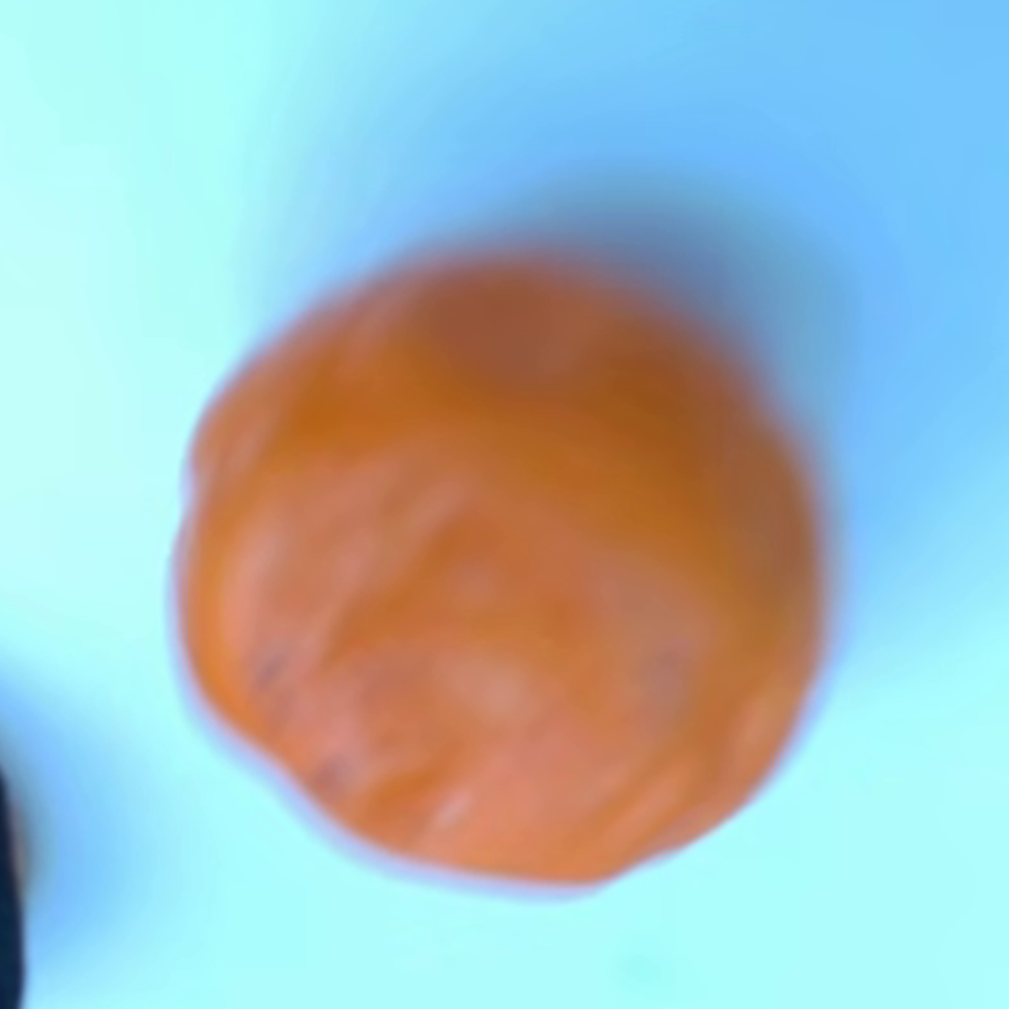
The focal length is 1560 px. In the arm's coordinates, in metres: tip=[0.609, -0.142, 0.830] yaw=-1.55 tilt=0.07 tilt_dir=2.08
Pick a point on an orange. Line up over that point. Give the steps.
Orange: pixel (503, 626)
Spot straight below the gripper: (597, 469)
Gap right in the picture ≈ -0.009 m
Gap up in the picture ≈ -0.018 m
Picture right, in the arm's axes = (cos(yaw), sin(yaw)) = (cos(-1.55), sin(-1.55)) = (0.021, -1.000)
Picture up, in the arm's axes = (-sin(yaw), cos(yaw)) = (1.000, 0.021)
Move = gap right × picture right + gap up × picture up = -0.009 × (0.021, -1.000) + (-0.018) × (1.000, 0.021) = (-0.018, 0.009) m
Goal = tip + move = (0.609, -0.142) + (-0.018, 0.009) = (0.591, -0.133) m
Length of the move = √((-0.018)² + 0.009²) = 0.02012 m
Lined up already (within 0.02 m)? 0.02012 ≥ 0.02, so no
